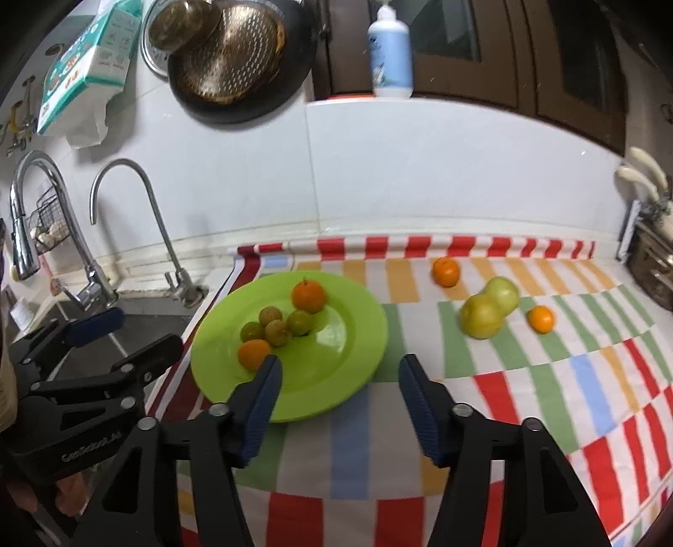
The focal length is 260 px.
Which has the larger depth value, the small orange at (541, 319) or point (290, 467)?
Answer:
small orange at (541, 319)
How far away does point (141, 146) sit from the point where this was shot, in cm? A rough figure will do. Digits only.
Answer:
31
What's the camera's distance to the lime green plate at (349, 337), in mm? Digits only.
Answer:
272
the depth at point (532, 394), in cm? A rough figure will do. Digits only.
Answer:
19
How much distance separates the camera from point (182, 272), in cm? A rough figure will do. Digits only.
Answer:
36
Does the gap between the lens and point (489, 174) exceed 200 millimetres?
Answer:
Yes.
